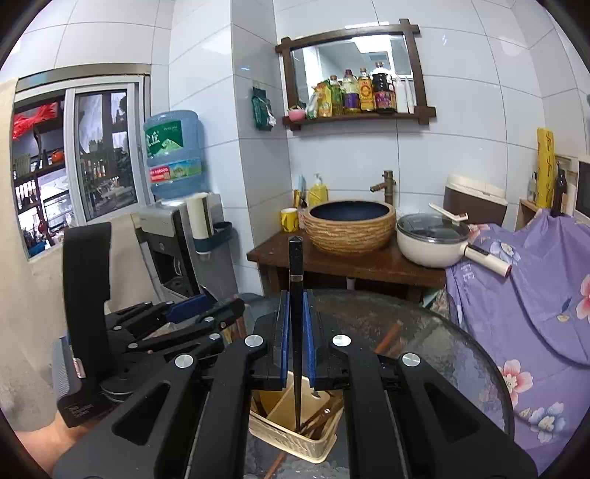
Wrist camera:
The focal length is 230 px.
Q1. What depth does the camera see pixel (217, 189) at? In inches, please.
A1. roughly 39.7in

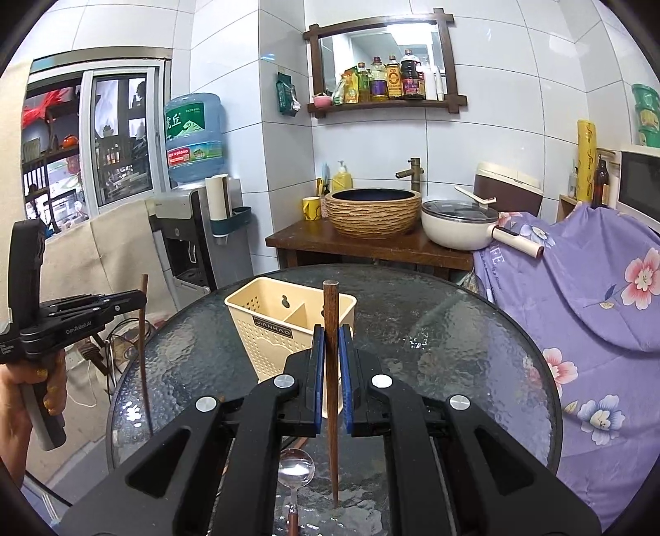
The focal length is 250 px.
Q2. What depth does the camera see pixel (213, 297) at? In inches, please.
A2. roughly 23.5in

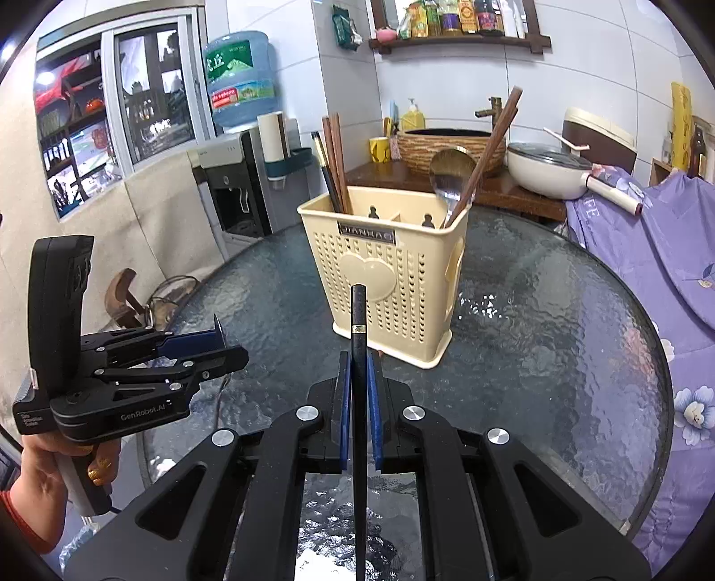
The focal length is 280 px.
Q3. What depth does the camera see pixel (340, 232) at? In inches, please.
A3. roughly 8.9in

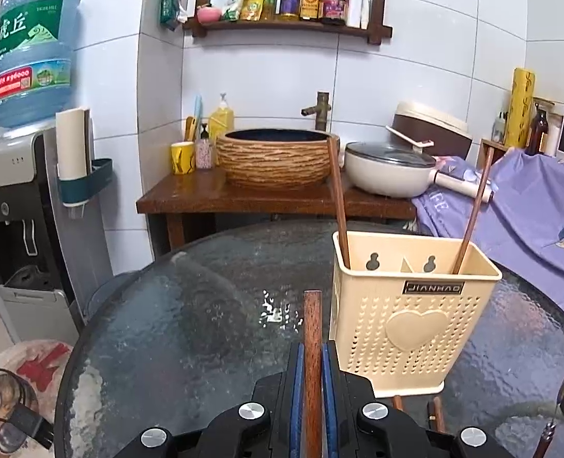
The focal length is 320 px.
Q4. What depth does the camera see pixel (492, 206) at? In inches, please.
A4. roughly 30.0in

